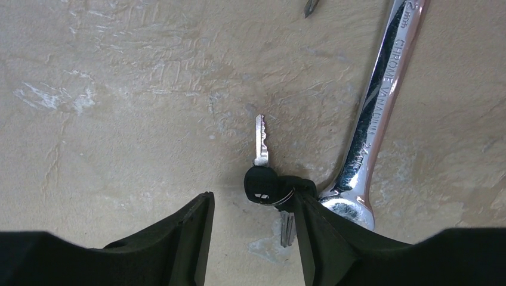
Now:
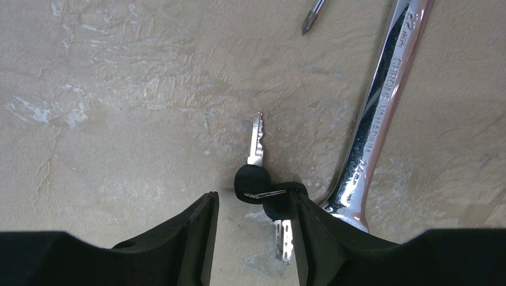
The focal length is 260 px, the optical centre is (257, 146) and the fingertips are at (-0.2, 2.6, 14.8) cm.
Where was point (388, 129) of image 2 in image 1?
[391, 112]
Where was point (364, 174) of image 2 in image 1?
[368, 158]
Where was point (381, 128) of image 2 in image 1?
[385, 111]
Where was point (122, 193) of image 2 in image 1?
[128, 178]
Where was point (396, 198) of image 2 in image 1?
[400, 181]
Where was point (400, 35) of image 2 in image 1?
[402, 16]
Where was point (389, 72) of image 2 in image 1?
[392, 54]
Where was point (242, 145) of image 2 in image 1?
[246, 129]
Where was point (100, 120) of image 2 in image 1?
[107, 106]
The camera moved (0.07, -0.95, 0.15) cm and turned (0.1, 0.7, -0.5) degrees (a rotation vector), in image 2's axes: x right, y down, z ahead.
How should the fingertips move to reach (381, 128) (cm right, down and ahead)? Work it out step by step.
Same point in image 1: (385, 111)
Lens distortion: small, but there's too little parallax to triangulate reliably
Depth ≈ 14.5 cm
Right of the camera = (x - centre x) * depth / focal length = (381 - 257) * 14.5 / 260 = 6.9 cm
Down from the camera = (y - centre y) * depth / focal length = (128 - 146) * 14.5 / 260 = -1.0 cm
Offset = (right, down, depth) - fingertips = (6.9, -1.0, 14.5) - (-0.2, 2.6, 14.8) = (7.1, -3.6, -0.3) cm
Between the fingers? no
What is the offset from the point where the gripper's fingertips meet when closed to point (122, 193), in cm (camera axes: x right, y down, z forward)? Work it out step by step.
Same point in image 1: (128, 178)
Lens distortion: small
With the camera's turn undone = (128, 178) rotated by (-0.1, -0.7, 0.5) degrees = (124, 178)
Disparity in y = 178 - 193 = -15 px
Pixels from centre = 178 - 146 = 32 px
Depth = (focal length * move down - pixels from centre * move ahead) / disparity = (260 * (-0.95) - 32 * 0.15) / (-15) = (-247 - 4.8) / (-15) = -251.8 / (-15) = 16.8 cm
Right of the camera ≈ -8.9 cm
Down from the camera ≈ 3.0 cm
Offset = (right, down, depth) - fingertips = (-8.9, 3.0, 16.8) - (-0.2, 2.6, 14.8) = (-8.7, 0.4, 2.0) cm
Between the fingers? no
